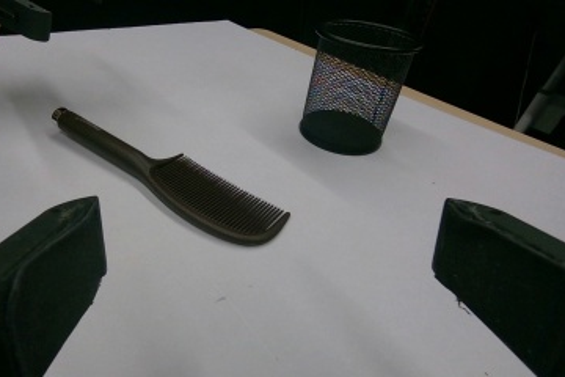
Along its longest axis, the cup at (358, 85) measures twelve centimetres.
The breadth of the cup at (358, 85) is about eight centimetres.
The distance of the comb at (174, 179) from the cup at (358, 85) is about seventeen centimetres.
